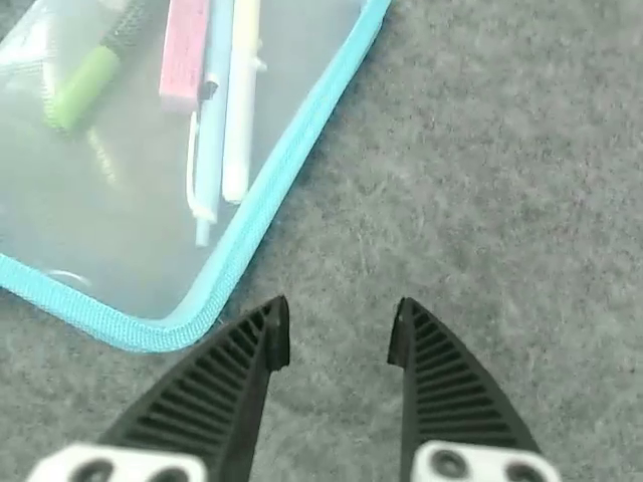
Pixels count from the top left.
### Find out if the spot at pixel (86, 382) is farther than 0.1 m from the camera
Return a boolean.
true

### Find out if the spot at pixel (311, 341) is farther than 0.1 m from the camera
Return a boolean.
true

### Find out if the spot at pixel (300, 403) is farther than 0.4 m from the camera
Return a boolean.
false

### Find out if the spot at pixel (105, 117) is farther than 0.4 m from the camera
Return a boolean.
false

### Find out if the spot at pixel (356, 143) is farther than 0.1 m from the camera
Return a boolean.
true

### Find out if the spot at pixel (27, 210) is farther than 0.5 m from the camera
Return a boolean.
false

